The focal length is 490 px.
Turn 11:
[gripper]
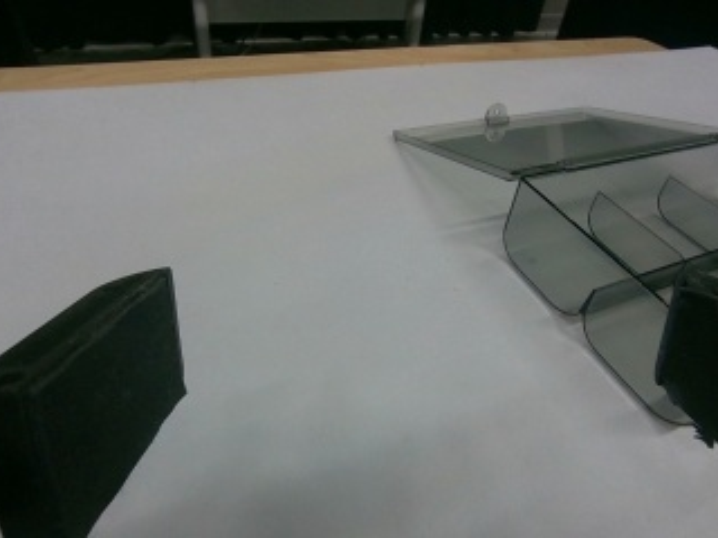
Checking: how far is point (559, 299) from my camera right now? That's 225 millimeters.
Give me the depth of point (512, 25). That's 2501 millimeters.
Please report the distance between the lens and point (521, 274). Maybe 245 millimeters.
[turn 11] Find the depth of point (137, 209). I'd say 257 millimeters.
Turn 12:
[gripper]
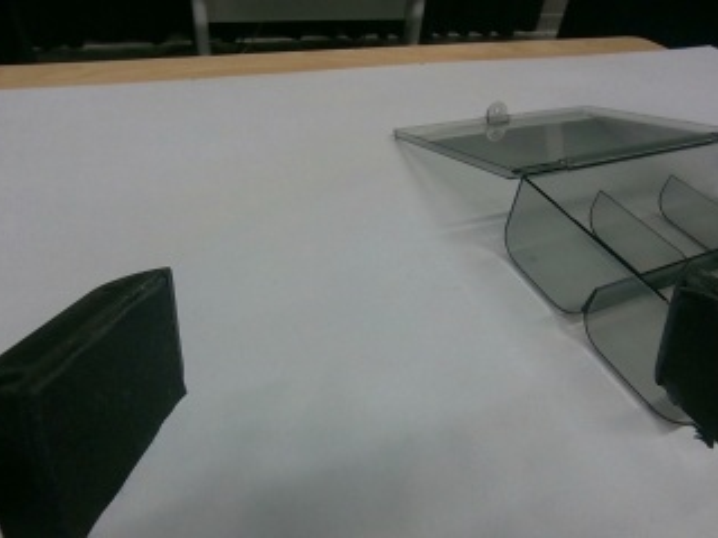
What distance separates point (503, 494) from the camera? Looks like 161 millimeters.
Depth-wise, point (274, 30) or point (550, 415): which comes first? Point (550, 415) is nearer the lens.
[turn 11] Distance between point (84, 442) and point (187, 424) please About 115 millimeters apart.
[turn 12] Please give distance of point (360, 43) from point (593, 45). Straight line: 1745 millimeters.
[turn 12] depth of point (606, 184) That's 261 millimeters.
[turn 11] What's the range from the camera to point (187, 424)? Close to 172 millimeters.
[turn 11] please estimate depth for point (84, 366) The camera is 63 millimeters from point (84, 366).
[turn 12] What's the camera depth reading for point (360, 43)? About 2153 millimeters.
